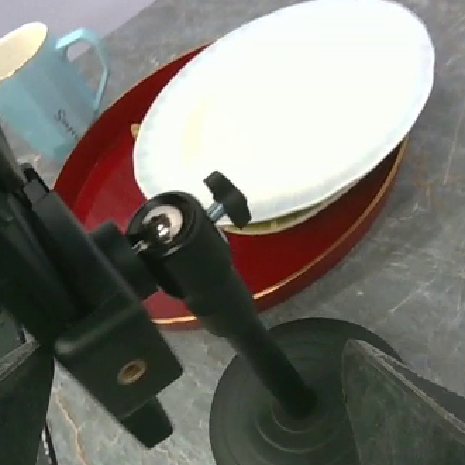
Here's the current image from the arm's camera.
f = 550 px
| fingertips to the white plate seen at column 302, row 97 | 303 mm |
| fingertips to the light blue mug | 398 mm |
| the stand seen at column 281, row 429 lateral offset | right by 42 mm |
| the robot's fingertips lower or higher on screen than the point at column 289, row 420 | higher |
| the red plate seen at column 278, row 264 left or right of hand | right |
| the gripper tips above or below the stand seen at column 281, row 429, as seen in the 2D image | above |
